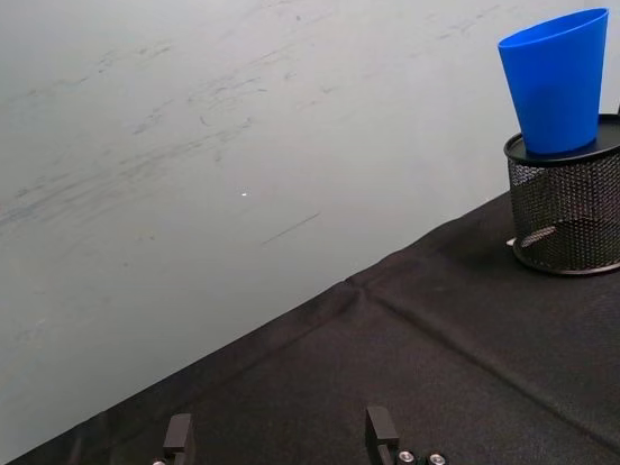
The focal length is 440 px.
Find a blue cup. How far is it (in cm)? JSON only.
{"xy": [550, 58], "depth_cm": 28.3}
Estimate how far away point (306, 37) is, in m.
0.665
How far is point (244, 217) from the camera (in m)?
0.714
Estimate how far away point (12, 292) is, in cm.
62.7
